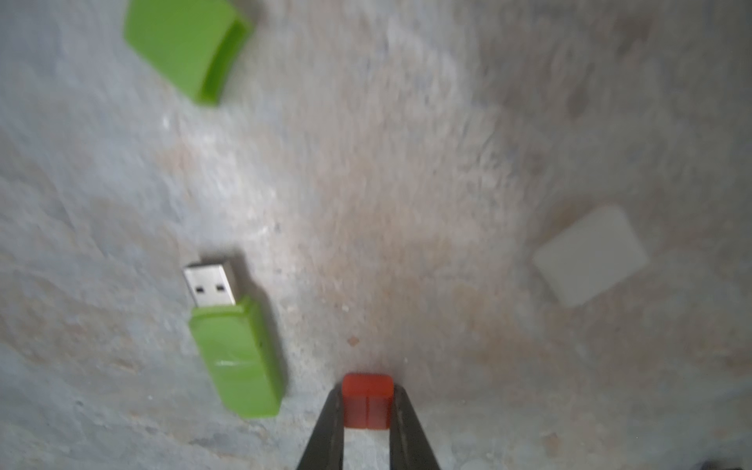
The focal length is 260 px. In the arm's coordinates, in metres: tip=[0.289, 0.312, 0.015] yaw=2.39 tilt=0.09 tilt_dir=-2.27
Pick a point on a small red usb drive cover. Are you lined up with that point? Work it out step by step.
Small red usb drive cover: pixel (367, 401)
Where the gripper would land: (366, 399)
Gap right in the image ≈ 0.000 m
Gap up in the image ≈ 0.008 m
Image right, in the arm's axes = (cos(yaw), sin(yaw)) = (cos(2.39), sin(2.39)) = (-0.731, 0.683)
Image up, in the arm's axes = (-sin(yaw), cos(yaw)) = (-0.683, -0.731)
Move = gap right · image right + gap up · image up = 0.000 · (-0.731, 0.683) + 0.008 · (-0.683, -0.731) = (-0.005, -0.006) m
New position = tip + move = (0.289, 0.312) + (-0.005, -0.006) = (0.284, 0.306) m
Length of the move = √((-0.005)² + (-0.006)²) = 0.008 m
Lined up (within 0.02 m)? 0.008 < 0.02, so yes
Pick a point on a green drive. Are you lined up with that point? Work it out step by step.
Green drive: pixel (231, 346)
Where the gripper would land: (366, 399)
Gap right in the image ≈ -0.040 m
Gap up in the image ≈ 0.028 m
Image right, in the arm's axes = (cos(yaw), sin(yaw)) = (cos(2.39), sin(2.39)) = (-0.731, 0.683)
Image up, in the arm's axes = (-sin(yaw), cos(yaw)) = (-0.683, -0.731)
Move = gap right · image right + gap up · image up = -0.040 · (-0.731, 0.683) + 0.028 · (-0.683, -0.731) = (0.010, -0.048) m
New position = tip + move = (0.289, 0.312) + (0.010, -0.048) = (0.299, 0.264) m
Length of the move = √(0.010² + (-0.048)²) = 0.049 m
Lined up (within 0.02 m)? 0.049 ≥ 0.02, so no
